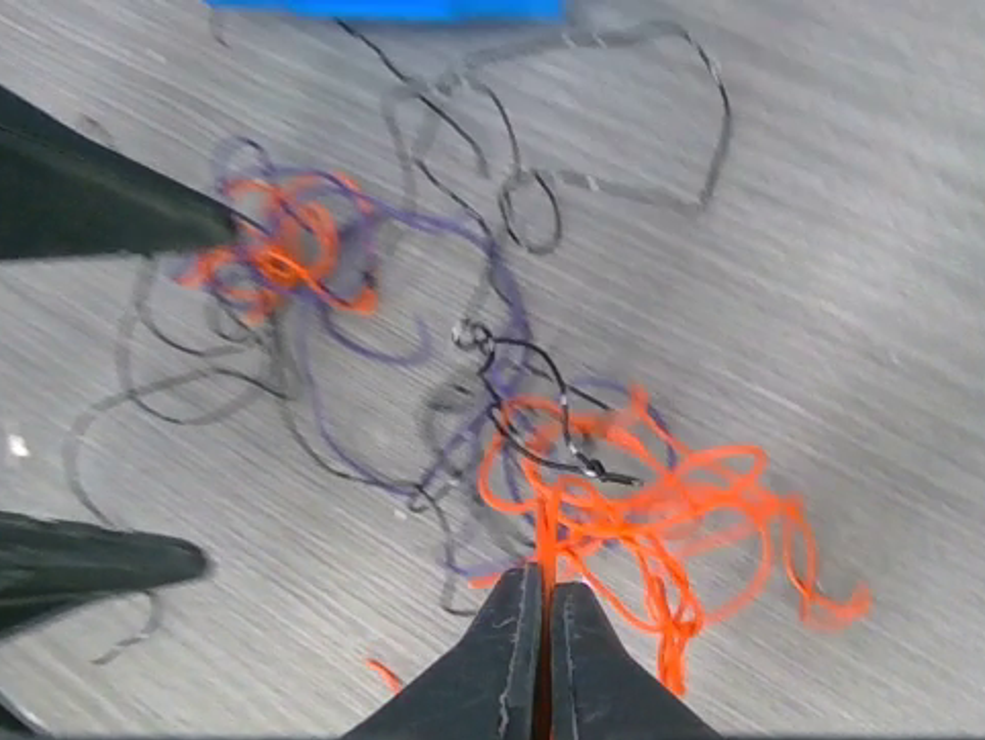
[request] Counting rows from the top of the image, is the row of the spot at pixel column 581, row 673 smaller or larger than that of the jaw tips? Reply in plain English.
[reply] The row number is larger for the spot at pixel column 581, row 673.
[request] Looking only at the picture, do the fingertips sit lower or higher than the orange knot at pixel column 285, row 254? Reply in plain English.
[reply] In the picture, the fingertips appear lower than the orange knot at pixel column 285, row 254.
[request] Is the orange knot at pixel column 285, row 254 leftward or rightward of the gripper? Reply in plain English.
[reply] Relative to the end effector, the orange knot at pixel column 285, row 254 falls on the left.
